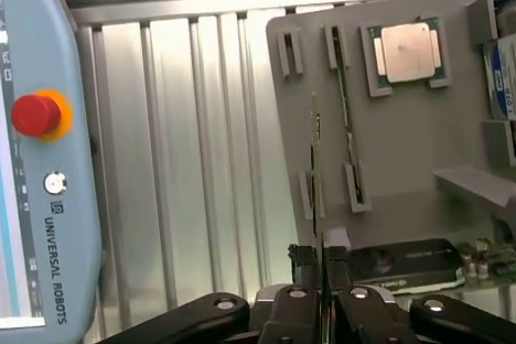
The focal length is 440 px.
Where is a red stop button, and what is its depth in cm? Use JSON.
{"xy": [35, 114], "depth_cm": 29.0}
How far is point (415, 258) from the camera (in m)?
0.300
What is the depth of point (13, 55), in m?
0.312
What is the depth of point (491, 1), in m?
0.309
